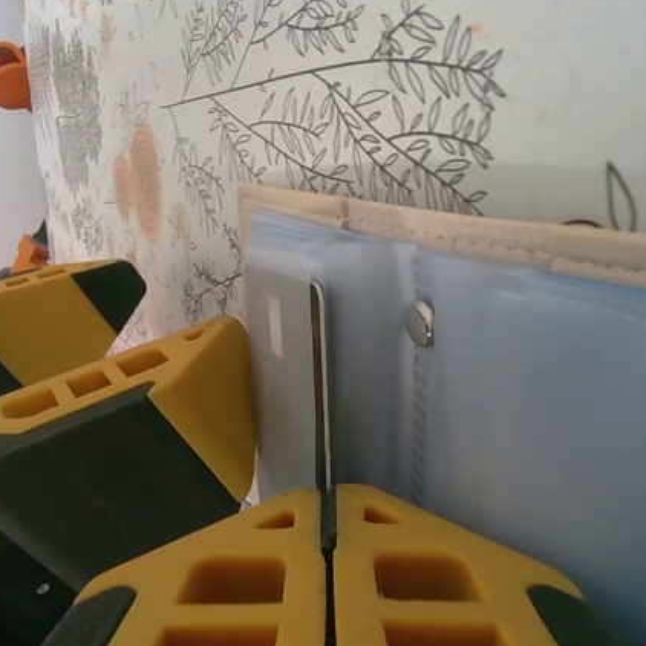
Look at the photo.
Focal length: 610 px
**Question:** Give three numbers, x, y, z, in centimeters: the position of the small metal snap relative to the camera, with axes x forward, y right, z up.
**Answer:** (9.5, 1.5, -0.4)

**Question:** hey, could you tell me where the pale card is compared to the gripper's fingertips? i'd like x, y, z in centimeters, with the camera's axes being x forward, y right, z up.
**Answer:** (2.0, -0.4, 1.9)

